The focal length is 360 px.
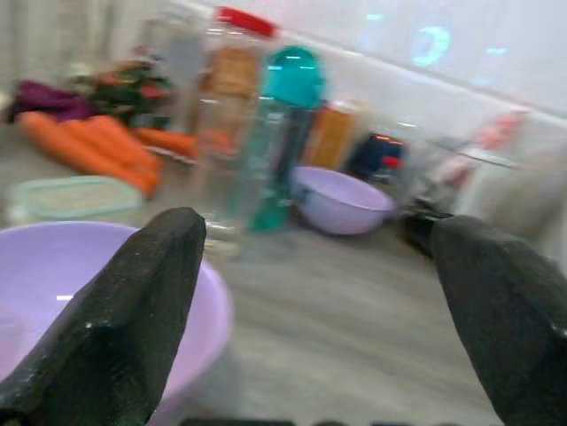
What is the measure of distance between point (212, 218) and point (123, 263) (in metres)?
0.287

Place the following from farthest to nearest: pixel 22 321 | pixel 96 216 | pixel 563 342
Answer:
pixel 96 216, pixel 22 321, pixel 563 342

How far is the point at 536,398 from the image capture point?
2.48 inches

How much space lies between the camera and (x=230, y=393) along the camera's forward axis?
218 mm

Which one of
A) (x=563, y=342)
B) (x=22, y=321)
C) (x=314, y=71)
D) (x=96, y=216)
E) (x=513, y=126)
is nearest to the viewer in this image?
(x=563, y=342)

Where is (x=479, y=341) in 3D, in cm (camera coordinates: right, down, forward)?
(4.3, 2.9, 7.8)

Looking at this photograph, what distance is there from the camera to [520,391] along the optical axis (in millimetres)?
66

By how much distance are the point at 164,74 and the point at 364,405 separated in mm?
576

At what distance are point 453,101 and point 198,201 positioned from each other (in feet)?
1.542

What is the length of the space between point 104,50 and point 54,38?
0.327 feet

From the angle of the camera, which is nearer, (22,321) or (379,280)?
(22,321)

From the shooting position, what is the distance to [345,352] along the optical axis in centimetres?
28.4

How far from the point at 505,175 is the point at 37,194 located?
0.570 meters

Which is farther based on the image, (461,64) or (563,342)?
(461,64)

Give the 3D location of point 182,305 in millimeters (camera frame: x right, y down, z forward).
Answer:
(-23, 22, 81)

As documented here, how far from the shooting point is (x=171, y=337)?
0.075m

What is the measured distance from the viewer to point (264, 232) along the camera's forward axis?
1.411 ft

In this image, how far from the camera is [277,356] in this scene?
0.846 feet

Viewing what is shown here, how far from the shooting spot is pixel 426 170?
1.865 feet

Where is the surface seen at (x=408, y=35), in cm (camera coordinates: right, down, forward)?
(20.9, -28.7, 59.4)

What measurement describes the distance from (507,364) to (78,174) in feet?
1.522

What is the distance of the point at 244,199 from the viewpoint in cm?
33.8

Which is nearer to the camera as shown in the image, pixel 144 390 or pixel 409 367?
pixel 144 390
